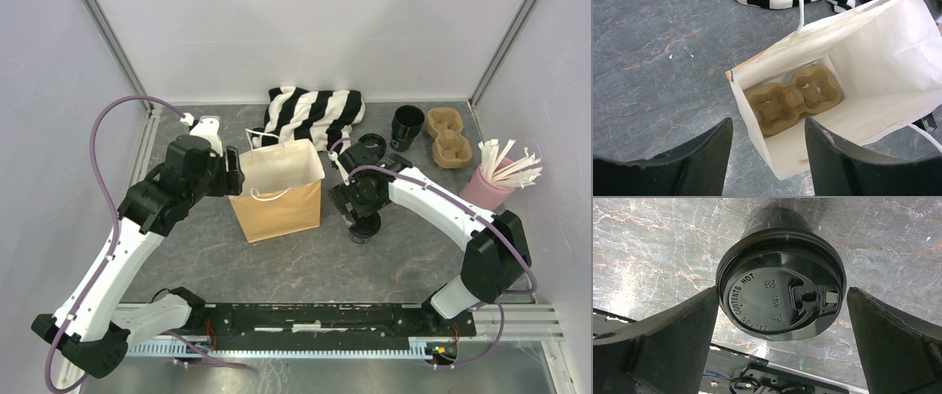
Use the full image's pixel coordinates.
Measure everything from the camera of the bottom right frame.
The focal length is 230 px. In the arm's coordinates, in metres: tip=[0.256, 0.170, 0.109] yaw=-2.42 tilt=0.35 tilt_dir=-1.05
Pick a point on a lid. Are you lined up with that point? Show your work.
Lid: at (781, 292)
Spot straight below the gripper: (782, 291)
Gap right in the image ≈ -0.001 m
Gap up in the image ≈ 0.005 m
Image right, in the arm's axes = (cos(yaw), sin(yaw)) = (cos(-2.42), sin(-2.42)) = (-0.751, -0.661)
Image up, in the arm's axes = (-sin(yaw), cos(yaw)) = (0.661, -0.751)
Move = gap right · image right + gap up · image up = -0.001 · (-0.751, -0.661) + 0.005 · (0.661, -0.751) = (0.004, -0.003) m
Goal = tip + move = (0.256, 0.170) + (0.004, -0.003) = (0.260, 0.167) m
Length of the move = √(0.004² + (-0.003)²) = 0.005 m
Lined up (within 0.02 m)? 0.005 < 0.02, so yes
